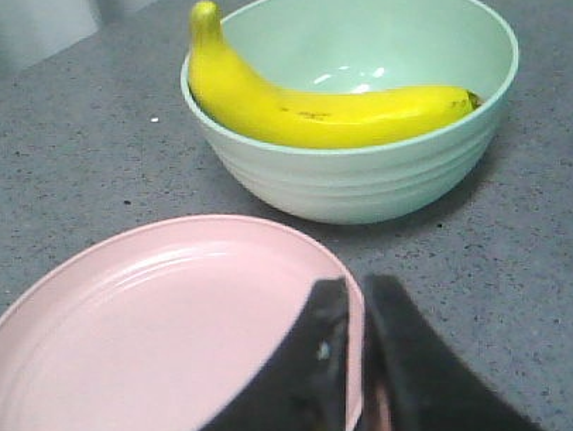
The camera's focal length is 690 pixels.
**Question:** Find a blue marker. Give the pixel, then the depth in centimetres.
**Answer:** No blue marker visible.

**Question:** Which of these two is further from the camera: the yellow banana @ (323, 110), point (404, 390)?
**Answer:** yellow banana @ (323, 110)

